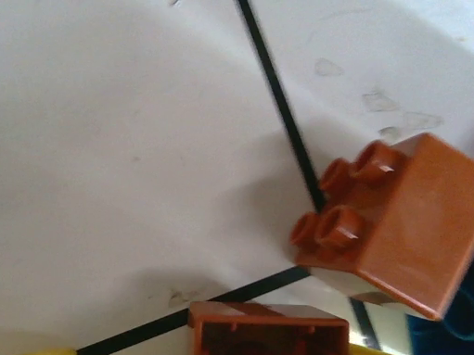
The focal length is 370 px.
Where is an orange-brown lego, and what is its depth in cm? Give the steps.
Location: (401, 222)
Edge pixels: (365, 280), (433, 135)
Span in the image = sqrt((433 - 365)^2 + (280 - 135)^2) = 160 px
Real span ≈ 3.1 cm
Depth = focal length * real span / span in the image = 370 * 3.1 / 160 = 7.2 cm
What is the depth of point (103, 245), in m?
0.094
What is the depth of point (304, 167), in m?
0.100
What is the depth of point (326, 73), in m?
0.102
